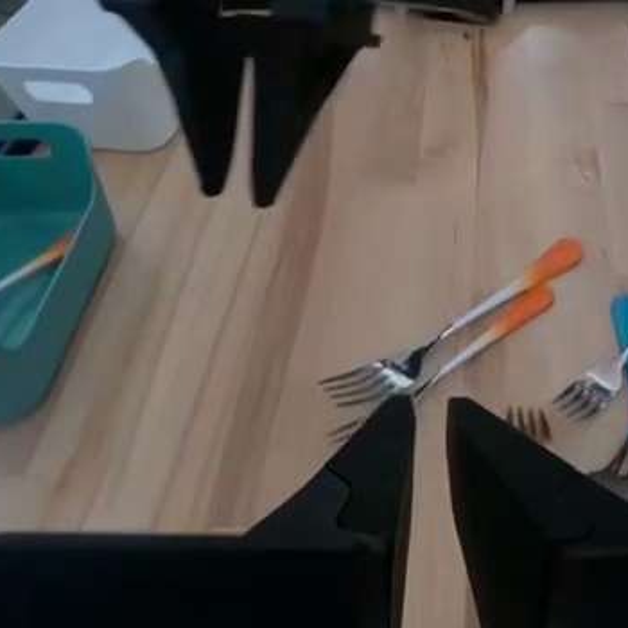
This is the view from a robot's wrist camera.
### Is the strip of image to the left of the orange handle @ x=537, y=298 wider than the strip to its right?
Yes.

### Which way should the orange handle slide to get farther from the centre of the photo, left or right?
Right.

